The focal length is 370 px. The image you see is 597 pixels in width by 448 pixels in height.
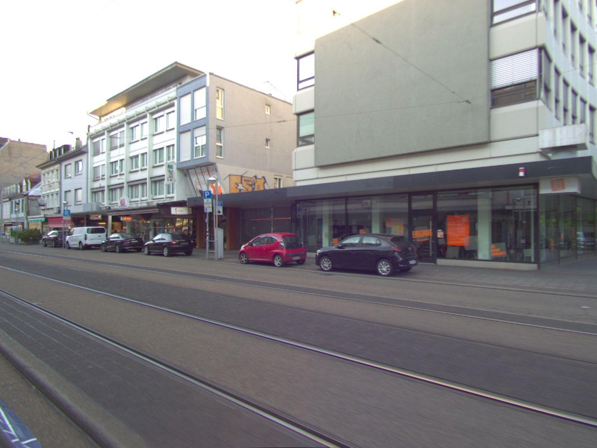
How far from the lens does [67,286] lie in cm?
940

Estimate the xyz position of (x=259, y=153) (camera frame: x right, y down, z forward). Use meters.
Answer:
(-3.18, -5.61, 30.40)

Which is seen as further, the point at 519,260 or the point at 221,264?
the point at 221,264

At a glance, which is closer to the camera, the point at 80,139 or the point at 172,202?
the point at 172,202

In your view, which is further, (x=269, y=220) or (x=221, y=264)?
(x=269, y=220)

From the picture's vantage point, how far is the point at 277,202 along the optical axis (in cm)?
2264

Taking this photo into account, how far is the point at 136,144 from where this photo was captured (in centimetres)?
3488

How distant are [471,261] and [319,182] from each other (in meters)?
8.60

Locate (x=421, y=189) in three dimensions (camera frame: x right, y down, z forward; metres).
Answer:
(5.22, -1.44, 15.82)

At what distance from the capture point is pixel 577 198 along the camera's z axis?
735 inches

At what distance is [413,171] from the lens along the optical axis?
16.9 meters

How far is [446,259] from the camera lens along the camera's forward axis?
1590 centimetres

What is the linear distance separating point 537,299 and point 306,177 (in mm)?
13954

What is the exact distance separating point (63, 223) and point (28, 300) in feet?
134

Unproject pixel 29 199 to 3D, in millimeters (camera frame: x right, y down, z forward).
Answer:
(-42801, -3732, 58782)

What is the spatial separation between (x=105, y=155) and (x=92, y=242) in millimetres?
11238

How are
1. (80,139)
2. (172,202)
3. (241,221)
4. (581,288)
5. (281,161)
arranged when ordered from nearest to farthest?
(581,288) → (172,202) → (241,221) → (281,161) → (80,139)

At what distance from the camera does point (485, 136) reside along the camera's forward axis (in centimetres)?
1458

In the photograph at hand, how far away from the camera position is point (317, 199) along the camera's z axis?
20479 millimetres

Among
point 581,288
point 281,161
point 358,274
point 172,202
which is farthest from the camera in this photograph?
point 281,161

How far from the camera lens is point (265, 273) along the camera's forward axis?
1416 centimetres

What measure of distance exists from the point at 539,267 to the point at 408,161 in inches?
260

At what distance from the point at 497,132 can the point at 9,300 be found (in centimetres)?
1612
